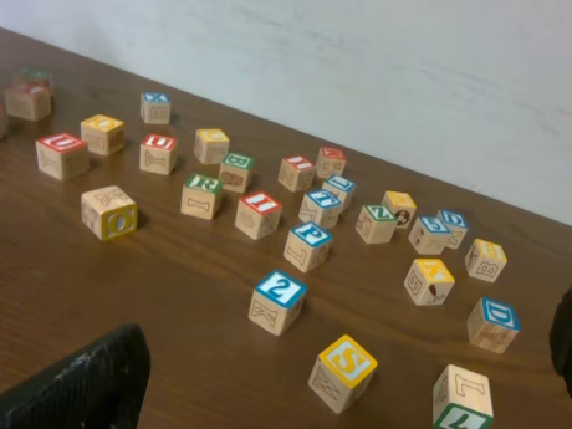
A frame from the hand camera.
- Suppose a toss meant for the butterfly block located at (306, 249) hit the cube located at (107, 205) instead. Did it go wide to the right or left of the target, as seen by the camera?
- left
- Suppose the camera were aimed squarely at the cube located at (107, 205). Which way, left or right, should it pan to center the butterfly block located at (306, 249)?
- right
